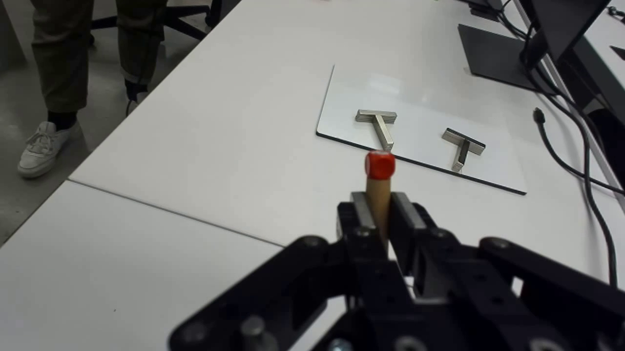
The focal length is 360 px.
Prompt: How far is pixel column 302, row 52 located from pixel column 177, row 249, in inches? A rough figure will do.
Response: 16 inches

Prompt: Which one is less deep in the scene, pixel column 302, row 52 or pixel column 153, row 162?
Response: Pixel column 153, row 162

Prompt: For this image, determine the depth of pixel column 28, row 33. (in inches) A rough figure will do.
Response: 61 inches

